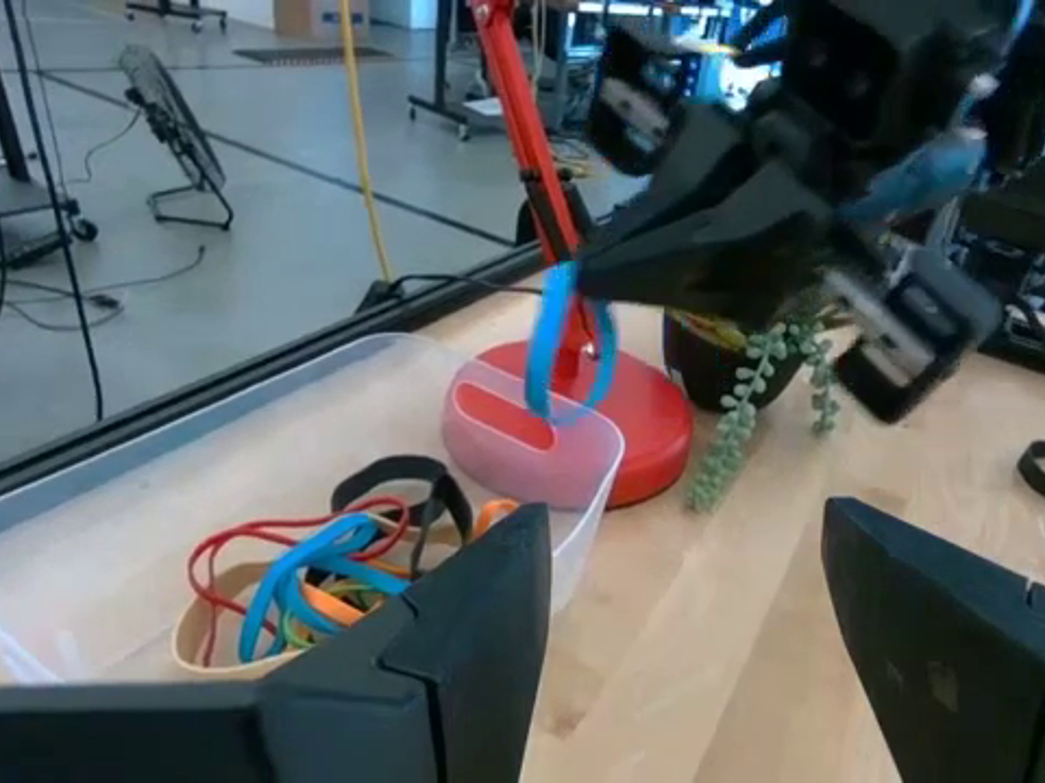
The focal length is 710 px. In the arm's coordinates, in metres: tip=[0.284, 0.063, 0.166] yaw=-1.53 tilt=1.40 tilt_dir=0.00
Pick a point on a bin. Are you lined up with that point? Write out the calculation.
Bin: pixel (46, 542)
Where the gripper would land if it went straight down: below the image
Offset right in the image ≈ -0.229 m
Offset up in the image ≈ 0.146 m
Image right, in the arm's axes = (cos(yaw), sin(yaw)) = (cos(-1.53), sin(-1.53)) = (0.041, -0.999)
Image up, in the arm's axes = (-sin(yaw), cos(yaw)) = (0.999, 0.041)
Move = offset right × image right + offset up × image up = -0.229 × (0.041, -0.999) + 0.146 × (0.999, 0.041) = (0.136, 0.235) m
New position = tip + move = (0.284, 0.063) + (0.136, 0.235) = (0.420, 0.298) m
Length of the move = √(0.136² + 0.235²) = 0.272 m
Lined up (within 0.02 m)? 0.272 ≥ 0.02, so no
